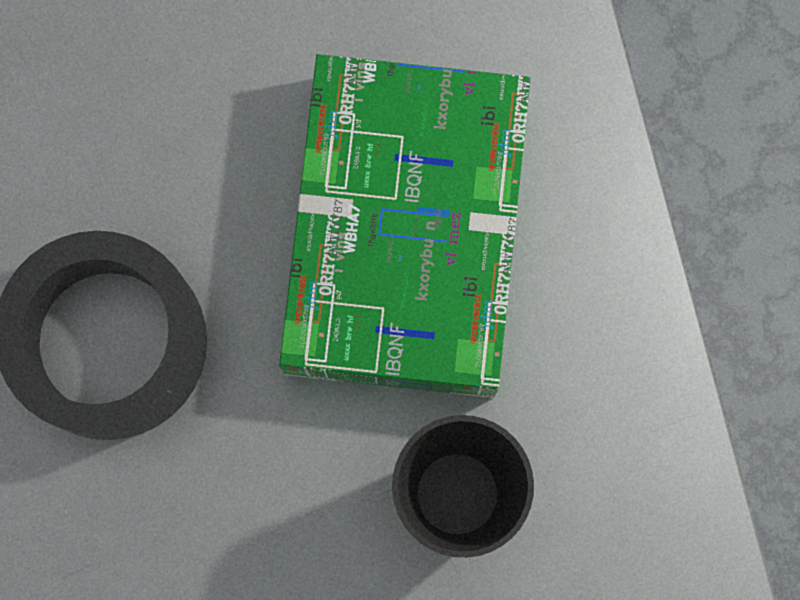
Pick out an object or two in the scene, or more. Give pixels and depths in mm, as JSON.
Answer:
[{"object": "cup", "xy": [463, 486], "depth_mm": 1034}]

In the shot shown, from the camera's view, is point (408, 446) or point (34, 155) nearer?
point (408, 446)

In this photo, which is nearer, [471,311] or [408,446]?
[408,446]

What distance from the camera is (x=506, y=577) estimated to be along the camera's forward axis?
1.031m

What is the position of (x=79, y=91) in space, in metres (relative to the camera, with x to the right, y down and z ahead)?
(-0.178, -0.116, 1.069)

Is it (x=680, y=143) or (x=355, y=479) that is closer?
(x=355, y=479)

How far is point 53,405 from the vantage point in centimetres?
99.6

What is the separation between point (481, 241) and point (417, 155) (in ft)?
0.186

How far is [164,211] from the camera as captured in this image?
105.9cm

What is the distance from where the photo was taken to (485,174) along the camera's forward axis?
1.011 m

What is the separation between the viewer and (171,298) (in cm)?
100.4

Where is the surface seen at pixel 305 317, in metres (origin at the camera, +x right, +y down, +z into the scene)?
(-0.049, 0.009, 1.001)

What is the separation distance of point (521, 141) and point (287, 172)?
0.136m

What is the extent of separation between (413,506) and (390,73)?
228 mm

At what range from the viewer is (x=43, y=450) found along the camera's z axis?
3.416 feet

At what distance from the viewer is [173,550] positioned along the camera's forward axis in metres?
1.034

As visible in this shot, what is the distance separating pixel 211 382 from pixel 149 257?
0.271 feet

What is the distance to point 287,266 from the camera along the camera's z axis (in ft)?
3.461
